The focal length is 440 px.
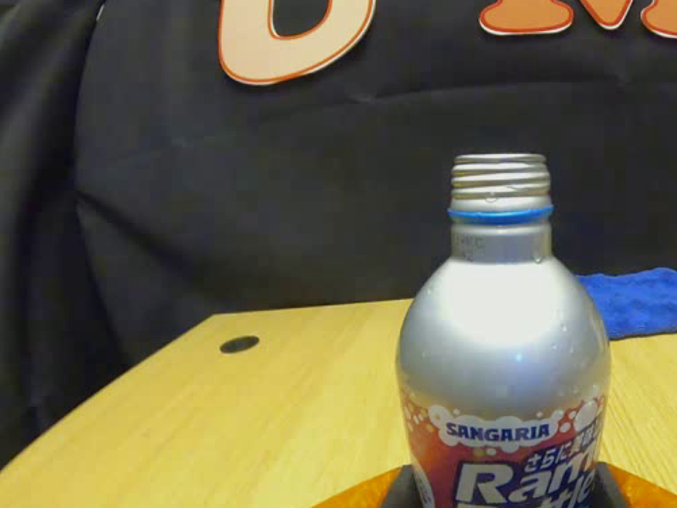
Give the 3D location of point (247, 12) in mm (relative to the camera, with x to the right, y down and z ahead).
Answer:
(-163, -378, 518)

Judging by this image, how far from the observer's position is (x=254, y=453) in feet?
0.875

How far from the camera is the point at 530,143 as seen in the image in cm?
43.4

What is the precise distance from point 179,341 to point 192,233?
0.166 metres

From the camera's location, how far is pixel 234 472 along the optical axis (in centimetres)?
24.9

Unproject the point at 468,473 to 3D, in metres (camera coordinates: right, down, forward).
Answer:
(0.028, 0.061, 0.090)

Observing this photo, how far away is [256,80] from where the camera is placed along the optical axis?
0.528 metres

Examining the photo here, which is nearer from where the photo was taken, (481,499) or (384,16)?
(481,499)

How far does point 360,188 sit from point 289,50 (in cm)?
23.1

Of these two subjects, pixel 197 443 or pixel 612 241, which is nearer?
pixel 197 443

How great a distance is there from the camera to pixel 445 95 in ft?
1.484

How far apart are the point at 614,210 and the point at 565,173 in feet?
0.256

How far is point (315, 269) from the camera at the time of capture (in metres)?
0.565

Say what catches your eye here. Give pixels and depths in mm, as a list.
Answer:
- table [172, 450]: 285 mm

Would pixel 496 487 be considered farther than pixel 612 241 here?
No

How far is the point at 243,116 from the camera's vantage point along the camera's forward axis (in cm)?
54.2

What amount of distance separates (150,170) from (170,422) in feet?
1.359

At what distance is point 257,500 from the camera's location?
0.215 m
